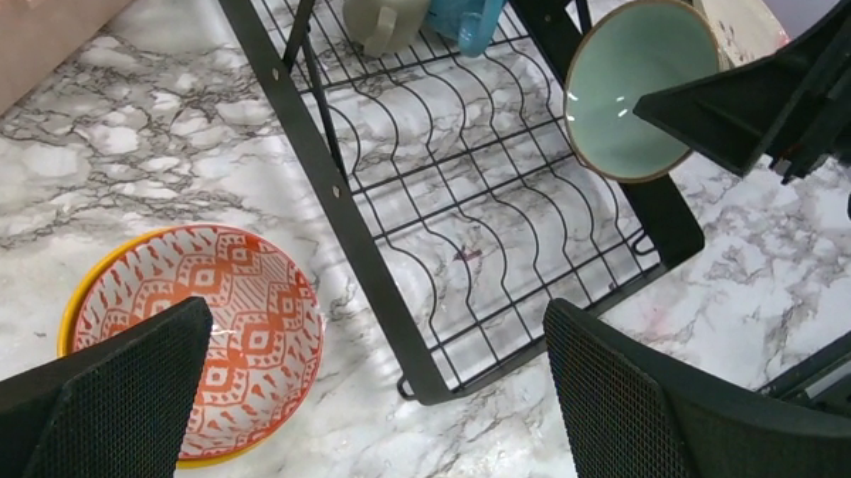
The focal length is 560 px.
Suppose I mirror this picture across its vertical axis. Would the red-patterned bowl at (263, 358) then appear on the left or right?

right

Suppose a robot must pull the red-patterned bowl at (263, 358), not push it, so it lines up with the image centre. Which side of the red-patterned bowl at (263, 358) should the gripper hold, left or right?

right

